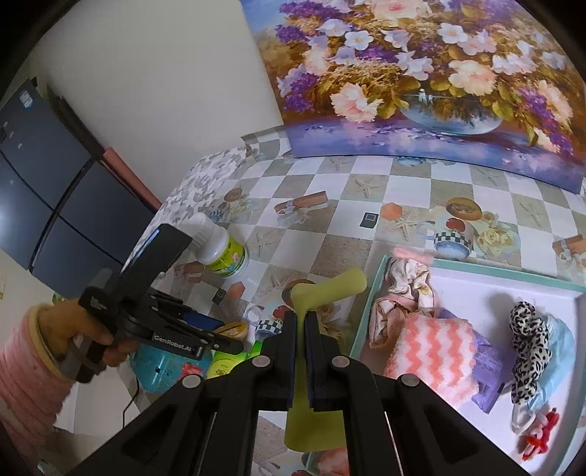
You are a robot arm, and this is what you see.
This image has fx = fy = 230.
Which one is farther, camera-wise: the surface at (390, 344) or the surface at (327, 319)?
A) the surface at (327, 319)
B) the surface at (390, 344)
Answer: A
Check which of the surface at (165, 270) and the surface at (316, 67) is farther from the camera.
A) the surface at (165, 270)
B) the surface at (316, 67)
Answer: B
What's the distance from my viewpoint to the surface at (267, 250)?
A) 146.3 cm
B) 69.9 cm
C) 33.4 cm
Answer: C
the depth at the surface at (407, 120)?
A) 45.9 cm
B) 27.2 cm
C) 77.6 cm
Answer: B
